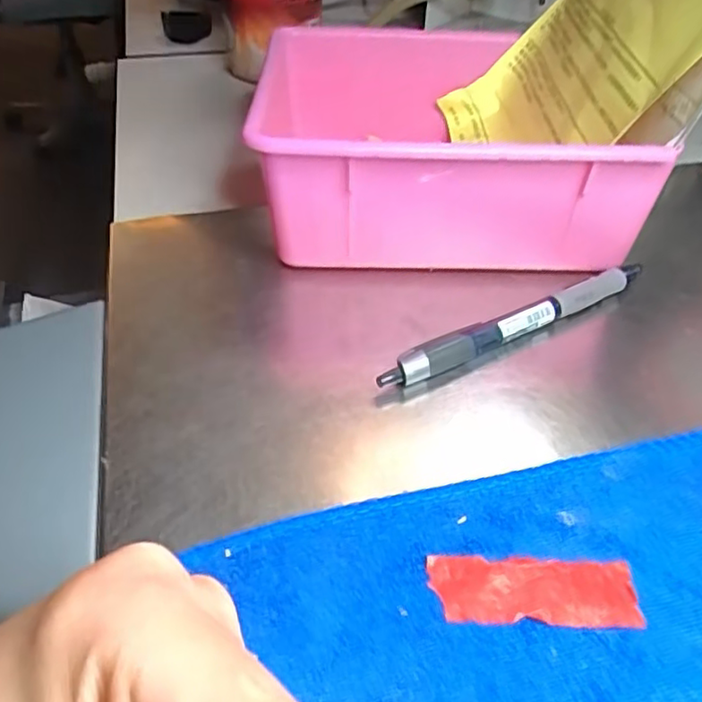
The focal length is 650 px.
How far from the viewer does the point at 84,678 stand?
0.100 metres

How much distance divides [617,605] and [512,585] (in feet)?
0.095

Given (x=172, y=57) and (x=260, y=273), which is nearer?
(x=260, y=273)

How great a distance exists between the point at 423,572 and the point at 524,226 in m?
0.159

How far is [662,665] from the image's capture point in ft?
0.564

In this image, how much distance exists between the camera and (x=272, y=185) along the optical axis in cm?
26.2

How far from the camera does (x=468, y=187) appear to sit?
264 mm

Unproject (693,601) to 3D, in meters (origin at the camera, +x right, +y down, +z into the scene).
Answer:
(0.098, 0.072, 0.185)

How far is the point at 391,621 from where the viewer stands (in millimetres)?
180

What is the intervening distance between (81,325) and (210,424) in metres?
0.103

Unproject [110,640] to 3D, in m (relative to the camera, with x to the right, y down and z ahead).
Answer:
(-0.038, 0.045, 0.101)

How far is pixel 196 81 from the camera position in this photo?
1.609ft

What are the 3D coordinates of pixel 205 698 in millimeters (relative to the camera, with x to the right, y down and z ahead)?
(-21, 50, 93)

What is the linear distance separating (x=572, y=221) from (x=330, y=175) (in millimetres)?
106

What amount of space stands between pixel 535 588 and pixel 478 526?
0.025m

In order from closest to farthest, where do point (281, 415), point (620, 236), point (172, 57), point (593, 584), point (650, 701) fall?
point (650, 701) → point (593, 584) → point (281, 415) → point (620, 236) → point (172, 57)

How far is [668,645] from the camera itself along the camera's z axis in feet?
0.576

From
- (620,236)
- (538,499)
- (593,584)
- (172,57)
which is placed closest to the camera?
(593,584)

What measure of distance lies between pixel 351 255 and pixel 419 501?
127mm

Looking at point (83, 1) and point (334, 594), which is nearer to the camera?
point (334, 594)

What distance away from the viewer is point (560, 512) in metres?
0.205

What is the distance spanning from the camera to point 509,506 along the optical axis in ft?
0.676

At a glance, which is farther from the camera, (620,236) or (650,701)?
(620,236)
